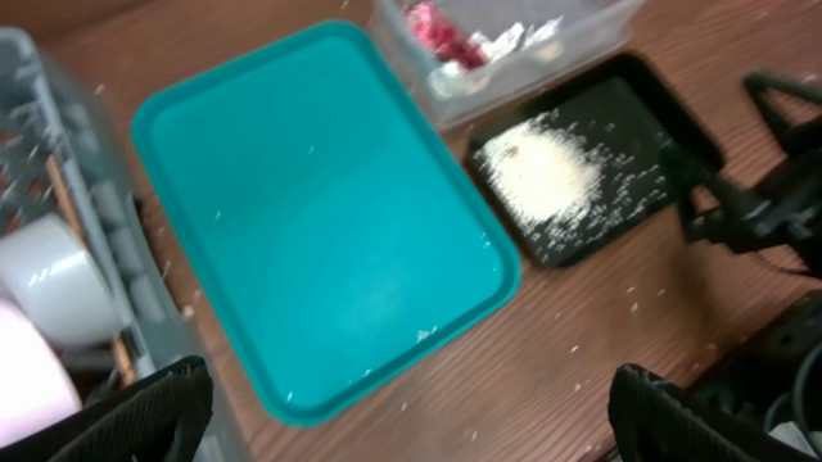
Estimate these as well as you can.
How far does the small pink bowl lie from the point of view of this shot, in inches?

11.7 in

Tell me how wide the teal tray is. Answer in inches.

12.0 in

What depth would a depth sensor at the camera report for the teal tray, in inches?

18.2 in

